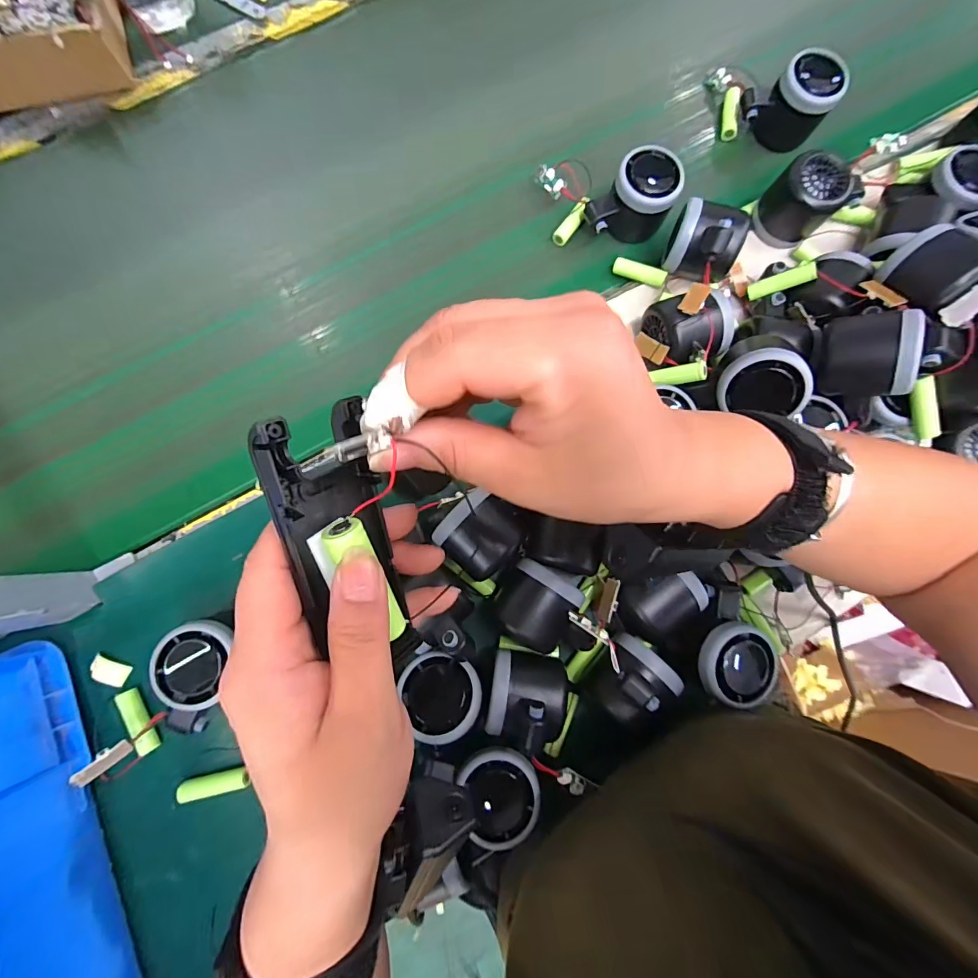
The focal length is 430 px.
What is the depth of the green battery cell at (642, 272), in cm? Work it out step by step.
Edge pixels: (612, 264), (665, 281)
Actual span ≈ 5.2 cm
Span in pixels = sqrt((665 - 612)^2 + (281 - 264)^2) = 56 px
Distance = focal length * actual span / span in pixels = 430 * 5.2 / 56 = 39.9 cm
